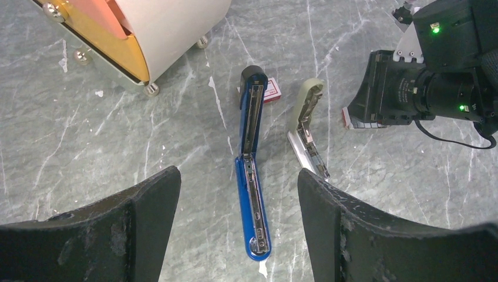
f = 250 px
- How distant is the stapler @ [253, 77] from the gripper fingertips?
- The stapler @ [253, 77] is 15.6 centimetres away.
